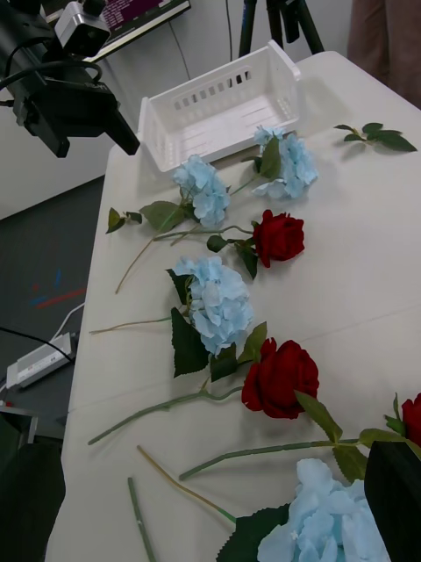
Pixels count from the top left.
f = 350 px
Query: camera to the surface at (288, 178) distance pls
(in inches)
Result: The surface at (288, 178) sits about 24.5 inches away.
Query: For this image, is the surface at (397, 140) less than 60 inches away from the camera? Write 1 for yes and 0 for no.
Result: 1
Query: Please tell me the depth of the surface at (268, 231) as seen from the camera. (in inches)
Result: 20.7 inches from the camera.
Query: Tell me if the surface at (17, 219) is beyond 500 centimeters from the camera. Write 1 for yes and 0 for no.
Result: 0
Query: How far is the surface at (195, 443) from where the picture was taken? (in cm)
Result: The surface at (195, 443) sits about 41.9 centimeters away.
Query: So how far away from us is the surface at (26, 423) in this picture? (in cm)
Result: Approximately 72.3 centimeters.
